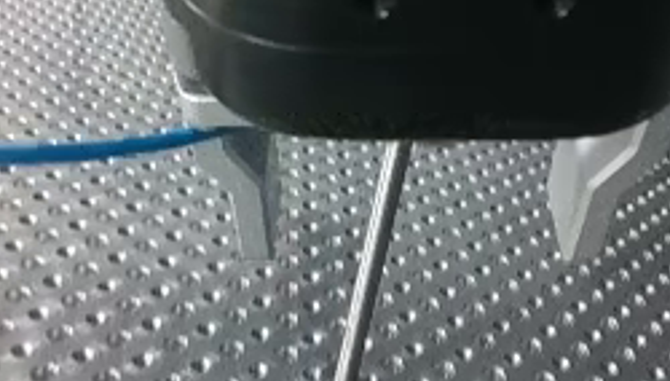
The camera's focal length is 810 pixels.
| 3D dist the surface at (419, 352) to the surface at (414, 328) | 0.014 metres |
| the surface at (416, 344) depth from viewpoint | 0.317 metres |
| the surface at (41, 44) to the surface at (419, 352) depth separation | 0.204 metres |
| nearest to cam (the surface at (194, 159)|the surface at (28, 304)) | the surface at (28, 304) |
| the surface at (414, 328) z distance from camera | 0.325 metres |
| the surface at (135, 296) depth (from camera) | 0.315 metres |
